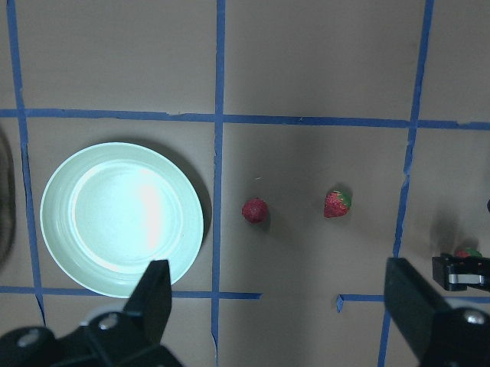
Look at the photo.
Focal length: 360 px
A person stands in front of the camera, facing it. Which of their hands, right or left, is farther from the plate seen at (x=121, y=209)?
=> left
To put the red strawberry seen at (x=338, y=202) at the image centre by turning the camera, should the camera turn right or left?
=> right
